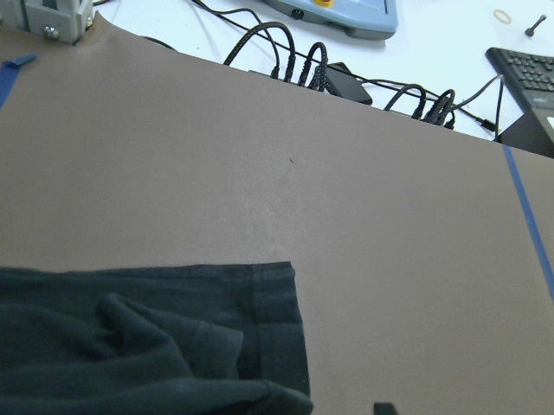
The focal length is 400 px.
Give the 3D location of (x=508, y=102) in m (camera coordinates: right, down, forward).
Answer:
(0.364, -0.164, 0.631)

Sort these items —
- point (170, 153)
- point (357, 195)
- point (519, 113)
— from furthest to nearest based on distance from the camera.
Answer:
point (519, 113) → point (357, 195) → point (170, 153)

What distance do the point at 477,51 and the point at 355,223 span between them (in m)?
0.574

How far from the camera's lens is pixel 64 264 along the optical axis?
0.661ft

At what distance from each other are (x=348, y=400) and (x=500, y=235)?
193mm

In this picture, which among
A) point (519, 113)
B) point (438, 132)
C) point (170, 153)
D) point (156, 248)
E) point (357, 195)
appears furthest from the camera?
point (519, 113)

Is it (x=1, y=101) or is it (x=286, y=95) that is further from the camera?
(x=286, y=95)

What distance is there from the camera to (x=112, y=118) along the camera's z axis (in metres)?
0.254

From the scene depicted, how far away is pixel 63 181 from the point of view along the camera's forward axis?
0.223 m

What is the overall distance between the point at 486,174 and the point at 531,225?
56 millimetres

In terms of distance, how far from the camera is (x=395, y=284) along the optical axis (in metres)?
0.263

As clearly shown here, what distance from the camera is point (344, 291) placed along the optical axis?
0.247 meters

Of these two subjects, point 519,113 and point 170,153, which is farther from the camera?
point 519,113

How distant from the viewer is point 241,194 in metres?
0.258

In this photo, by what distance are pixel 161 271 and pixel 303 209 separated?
10.1 centimetres

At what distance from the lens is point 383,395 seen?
0.222 metres

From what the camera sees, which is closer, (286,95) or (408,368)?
(408,368)

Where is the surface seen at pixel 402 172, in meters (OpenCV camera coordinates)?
(0.099, -0.027, 0.319)

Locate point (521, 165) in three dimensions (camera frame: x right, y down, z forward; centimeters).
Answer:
(23.1, -3.9, 37.9)

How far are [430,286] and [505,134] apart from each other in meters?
0.389

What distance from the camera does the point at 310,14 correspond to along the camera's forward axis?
0.548 meters

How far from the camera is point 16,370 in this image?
170 millimetres

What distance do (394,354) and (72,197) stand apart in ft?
0.672
